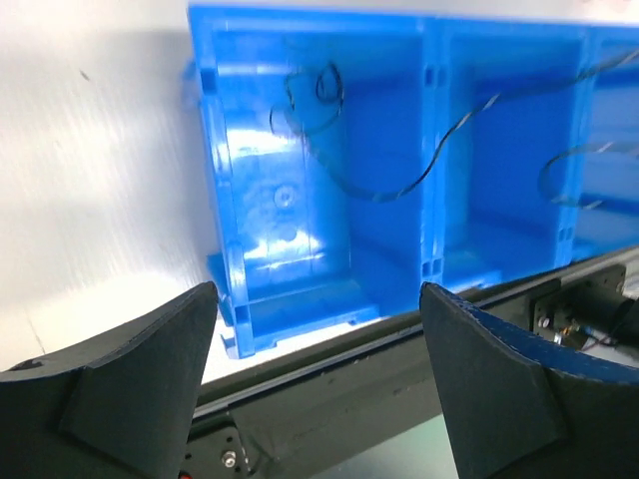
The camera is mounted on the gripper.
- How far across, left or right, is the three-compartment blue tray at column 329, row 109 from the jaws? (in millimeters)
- right: 8 mm
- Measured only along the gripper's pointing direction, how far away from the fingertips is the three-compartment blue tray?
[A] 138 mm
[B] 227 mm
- B
